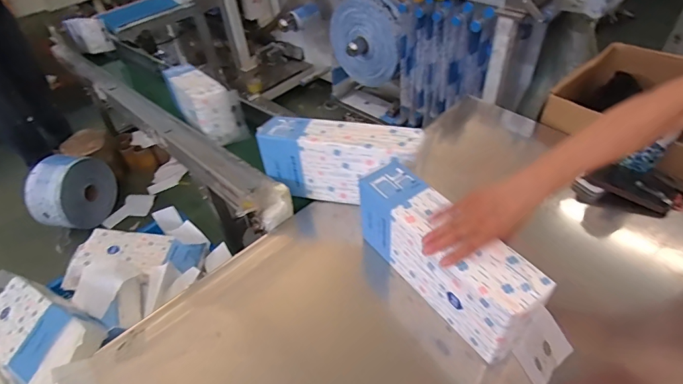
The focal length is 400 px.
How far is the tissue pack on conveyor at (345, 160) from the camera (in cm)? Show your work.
Edge pixels: (255, 135), (417, 149)
Real size: about 35.3 cm
Size in pixels = sqrt((417 - 255)^2 + (149 - 135)^2) = 163 px
Distance = focal length * real size / size in pixels = 400 * 35.3 / 163 = 86.6 cm
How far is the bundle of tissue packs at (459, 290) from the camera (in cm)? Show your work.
Edge pixels: (358, 181), (529, 314)
Real size: about 36.7 cm
Size in pixels = sqrt((529 - 358)^2 + (314 - 181)^2) = 217 px
Distance = focal length * real size / size in pixels = 400 * 36.7 / 217 = 67.6 cm
